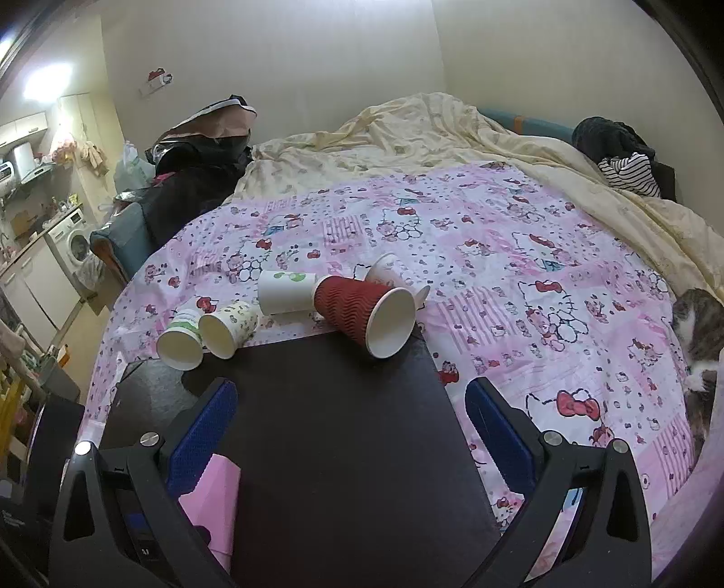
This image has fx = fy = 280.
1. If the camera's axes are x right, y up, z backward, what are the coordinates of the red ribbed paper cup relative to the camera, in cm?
(2.7, -1.6, -29.3)
